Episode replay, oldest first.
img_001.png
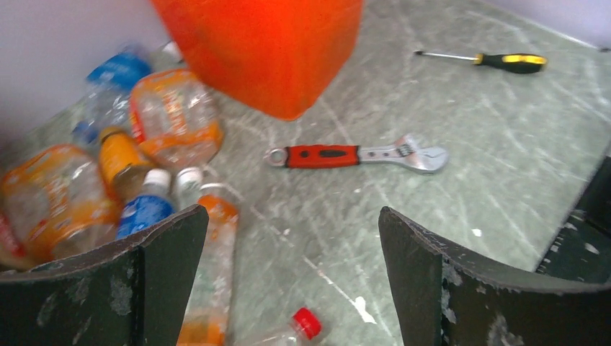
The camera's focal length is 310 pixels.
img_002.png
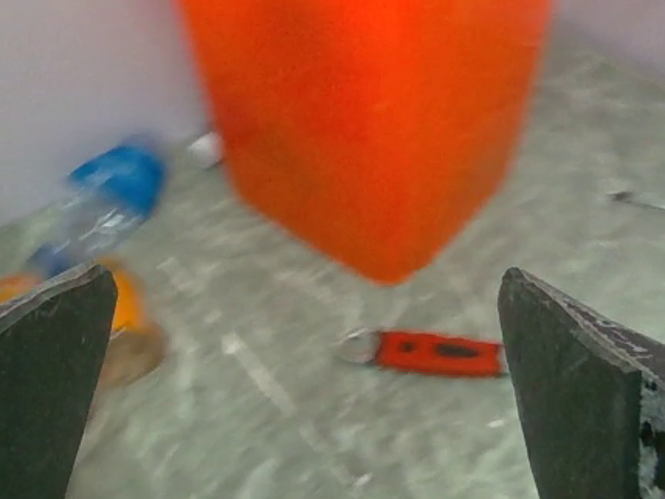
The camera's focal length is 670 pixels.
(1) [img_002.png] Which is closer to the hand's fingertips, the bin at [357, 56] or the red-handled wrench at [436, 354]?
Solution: The closer one is the bin.
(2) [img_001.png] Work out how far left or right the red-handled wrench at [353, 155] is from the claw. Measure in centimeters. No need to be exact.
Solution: That's 7 cm to the right.
